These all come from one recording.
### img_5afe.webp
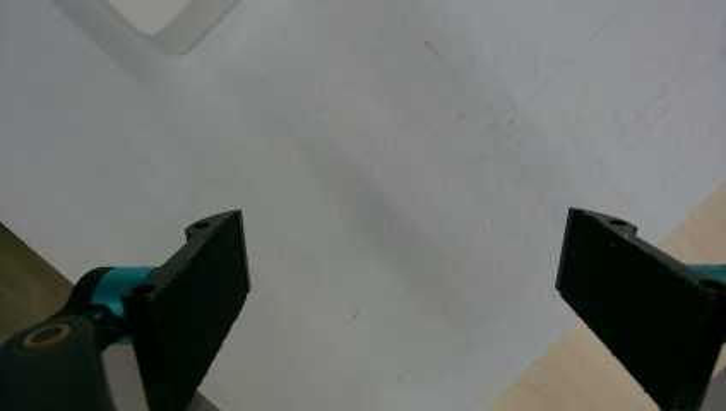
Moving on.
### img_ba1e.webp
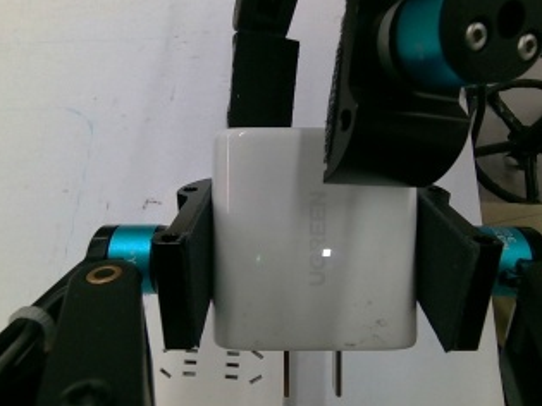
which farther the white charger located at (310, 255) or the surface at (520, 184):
surface at (520, 184)
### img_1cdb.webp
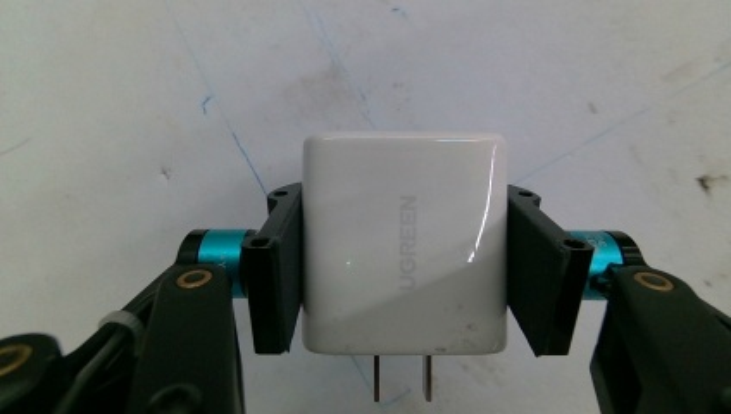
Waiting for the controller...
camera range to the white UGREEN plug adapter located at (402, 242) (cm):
9.0
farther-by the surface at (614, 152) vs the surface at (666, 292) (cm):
9.4
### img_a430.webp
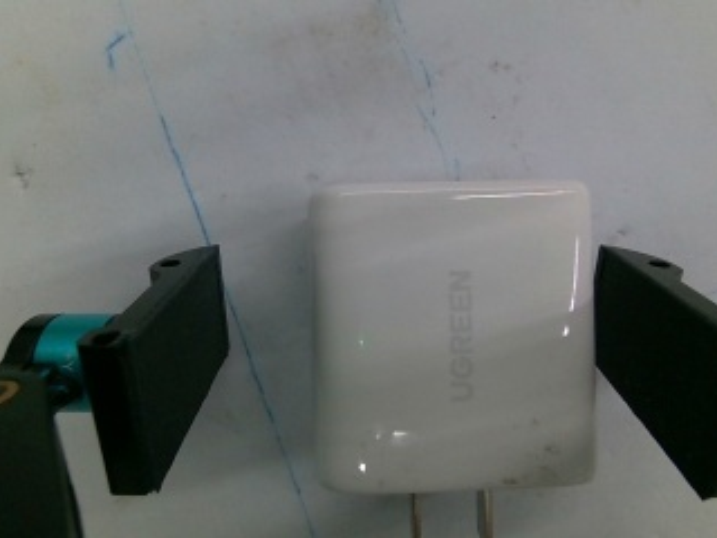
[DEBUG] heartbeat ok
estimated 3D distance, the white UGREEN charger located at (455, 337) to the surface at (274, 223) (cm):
4.5
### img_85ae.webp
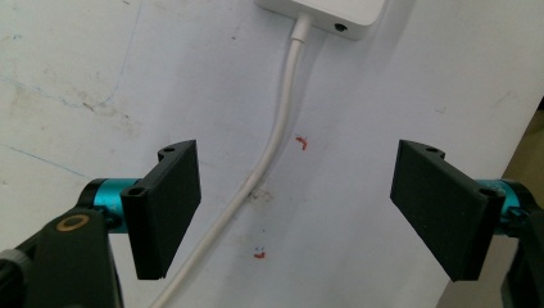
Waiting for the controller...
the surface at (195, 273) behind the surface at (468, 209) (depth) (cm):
15.6
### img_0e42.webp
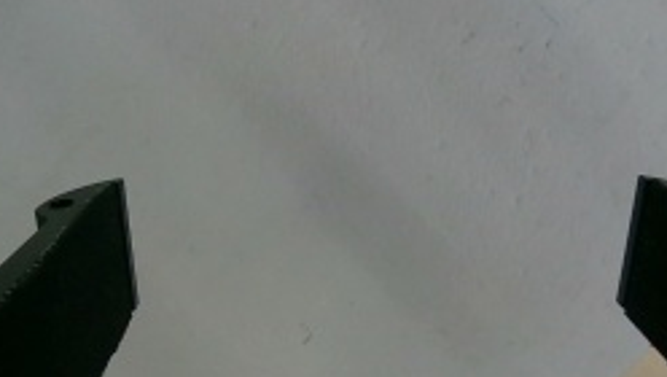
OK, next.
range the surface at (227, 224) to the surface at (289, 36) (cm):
7.3
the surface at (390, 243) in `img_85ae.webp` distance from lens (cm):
21.2
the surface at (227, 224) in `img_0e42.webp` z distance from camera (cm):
21.6
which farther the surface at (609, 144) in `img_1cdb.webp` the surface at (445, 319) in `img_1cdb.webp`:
surface at (609, 144) in `img_1cdb.webp`
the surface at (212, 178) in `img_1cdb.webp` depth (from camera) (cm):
15.5
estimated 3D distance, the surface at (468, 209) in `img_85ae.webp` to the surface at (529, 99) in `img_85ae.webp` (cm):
18.9
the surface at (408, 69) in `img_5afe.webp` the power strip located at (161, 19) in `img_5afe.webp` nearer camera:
power strip located at (161, 19) in `img_5afe.webp`
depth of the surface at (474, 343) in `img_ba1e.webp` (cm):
7.7
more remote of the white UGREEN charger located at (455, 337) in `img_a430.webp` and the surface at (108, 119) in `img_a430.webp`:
surface at (108, 119) in `img_a430.webp`
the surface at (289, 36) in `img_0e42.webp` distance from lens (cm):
20.9
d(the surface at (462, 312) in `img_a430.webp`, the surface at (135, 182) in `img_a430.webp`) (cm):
7.2
